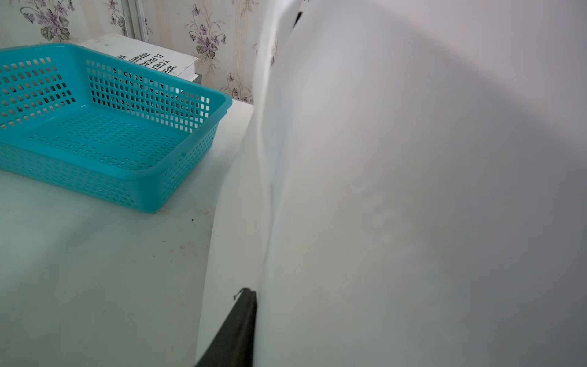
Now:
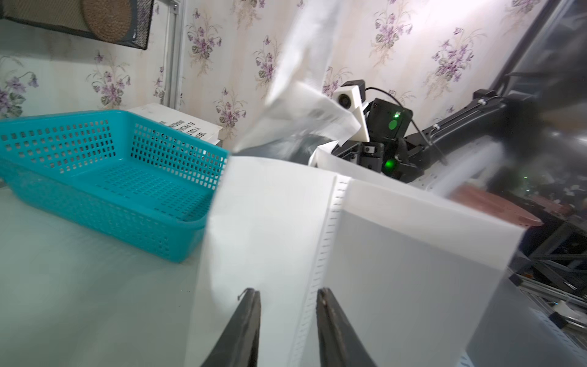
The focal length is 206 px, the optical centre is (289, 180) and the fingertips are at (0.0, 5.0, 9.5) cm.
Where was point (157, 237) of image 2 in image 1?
[116, 189]
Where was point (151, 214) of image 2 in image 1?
[99, 167]
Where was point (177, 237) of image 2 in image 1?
[136, 187]
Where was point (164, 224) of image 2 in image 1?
[114, 176]
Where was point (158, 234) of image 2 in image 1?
[115, 186]
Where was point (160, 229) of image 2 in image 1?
[113, 181]
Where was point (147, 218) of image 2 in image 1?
[95, 172]
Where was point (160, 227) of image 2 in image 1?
[113, 180]
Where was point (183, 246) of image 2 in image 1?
[149, 197]
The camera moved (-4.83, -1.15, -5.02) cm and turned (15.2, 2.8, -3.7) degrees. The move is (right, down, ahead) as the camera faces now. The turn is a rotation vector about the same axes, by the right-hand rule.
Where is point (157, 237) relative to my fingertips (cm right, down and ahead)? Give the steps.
In image 1: (116, 189)
Lens distortion: small
With the camera's turn undone = (116, 189) rotated by (-15.2, -2.8, 3.7) degrees = (88, 235)
Shift in x = 88 - 157 = -69 px
Pixels from centre = 88 - 289 = -201 px
Depth = (focal length · move right - pixels from centre · move ahead) / shift = (206 · (-4.83) - (-201) · (-5.02)) / (-69) = (-994.98 - 1009.02) / (-69) = -2004 / (-69) = 29.0 cm
Right of the camera ≈ -18.6 cm
Down from the camera ≈ 7.4 cm
Offset = (right, down, depth) - fingertips = (-18.6, 7.4, 29.0) - (0.0, 5.0, 9.5) = (-18.6, 2.4, 19.5) cm
Between the fingers? no
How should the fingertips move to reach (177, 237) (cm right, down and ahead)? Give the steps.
In image 1: (136, 187)
Lens distortion: small
With the camera's turn undone = (136, 187) rotated by (-15.2, -2.8, 3.7) degrees = (111, 234)
Shift in x = 111 - 177 = -66 px
Pixels from centre = 111 - 289 = -178 px
Depth = (focal length · move right - pixels from centre · move ahead) / shift = (206 · (-4.83) - (-178) · (-5.02)) / (-66) = (-994.98 - 893.56) / (-66) = -1888.54 / (-66) = 28.6 cm
Right of the camera ≈ -15.6 cm
Down from the camera ≈ 7.3 cm
Offset = (right, down, depth) - fingertips = (-15.6, 7.3, 28.6) - (0.0, 5.0, 9.5) = (-15.6, 2.3, 19.1) cm
Between the fingers? no
